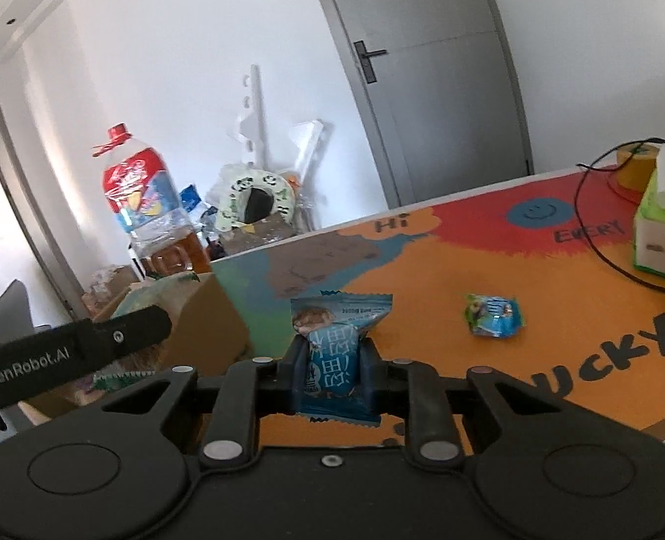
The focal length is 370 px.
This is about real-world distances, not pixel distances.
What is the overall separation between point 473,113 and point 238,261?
5.297 ft

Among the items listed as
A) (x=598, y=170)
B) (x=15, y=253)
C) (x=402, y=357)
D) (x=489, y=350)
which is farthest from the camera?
(x=15, y=253)

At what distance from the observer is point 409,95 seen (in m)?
1.690

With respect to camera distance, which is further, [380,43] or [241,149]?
[241,149]

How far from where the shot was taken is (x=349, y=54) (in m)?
1.610

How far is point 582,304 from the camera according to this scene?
26.8 cm

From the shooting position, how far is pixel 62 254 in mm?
2279

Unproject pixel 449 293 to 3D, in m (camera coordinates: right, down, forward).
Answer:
(0.116, 0.024, 0.352)

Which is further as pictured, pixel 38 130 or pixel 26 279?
pixel 26 279

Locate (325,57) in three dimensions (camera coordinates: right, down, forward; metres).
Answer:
(-0.035, -1.062, 1.626)

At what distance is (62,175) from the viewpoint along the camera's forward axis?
2099 millimetres

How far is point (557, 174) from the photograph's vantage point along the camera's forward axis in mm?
496

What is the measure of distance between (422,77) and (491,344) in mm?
1734

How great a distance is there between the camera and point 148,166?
1.558 ft

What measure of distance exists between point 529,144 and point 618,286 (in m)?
1.797

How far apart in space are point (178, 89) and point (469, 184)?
5.621 ft

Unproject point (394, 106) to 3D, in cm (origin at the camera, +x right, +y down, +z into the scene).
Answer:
(31.6, -83.0, 173.1)

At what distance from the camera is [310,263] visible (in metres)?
0.515

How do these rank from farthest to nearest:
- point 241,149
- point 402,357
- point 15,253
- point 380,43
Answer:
point 15,253 > point 241,149 > point 380,43 > point 402,357

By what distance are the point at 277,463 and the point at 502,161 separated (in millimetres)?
2084

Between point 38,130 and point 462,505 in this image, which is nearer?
point 462,505

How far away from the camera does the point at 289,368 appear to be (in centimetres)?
10.1

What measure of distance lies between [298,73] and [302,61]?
0.225ft
